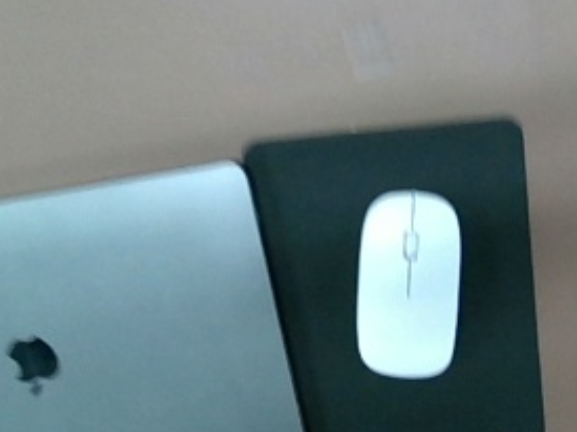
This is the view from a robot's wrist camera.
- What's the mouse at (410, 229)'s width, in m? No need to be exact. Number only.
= 0.06
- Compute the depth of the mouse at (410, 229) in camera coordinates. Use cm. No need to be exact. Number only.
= 47
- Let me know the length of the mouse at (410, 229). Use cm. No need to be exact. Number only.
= 11
